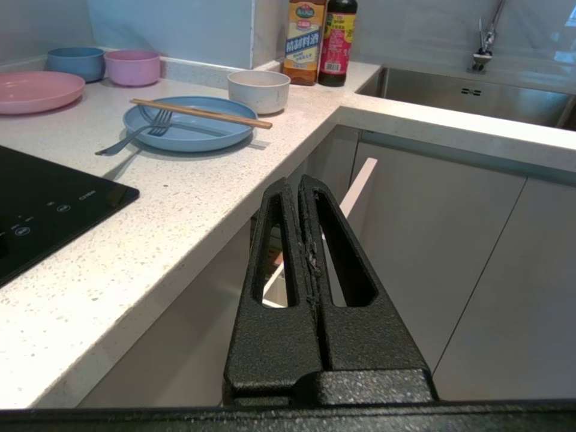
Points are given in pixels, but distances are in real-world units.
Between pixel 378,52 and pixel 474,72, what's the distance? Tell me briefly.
They're about 0.292 m apart.
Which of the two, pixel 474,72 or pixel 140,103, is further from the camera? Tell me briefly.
Probably pixel 474,72.
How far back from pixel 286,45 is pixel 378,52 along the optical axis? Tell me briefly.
Pixel 378,52 is 0.419 m farther back.
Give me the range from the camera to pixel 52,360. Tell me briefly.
Looks like 0.230 m.
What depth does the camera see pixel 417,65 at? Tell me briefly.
1.194 m or so.
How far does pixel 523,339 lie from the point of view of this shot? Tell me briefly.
Approximately 0.902 m.
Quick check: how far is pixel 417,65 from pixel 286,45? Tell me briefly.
Somewhere around 0.533 m.
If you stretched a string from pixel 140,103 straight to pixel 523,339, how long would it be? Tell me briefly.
Just about 0.931 m.
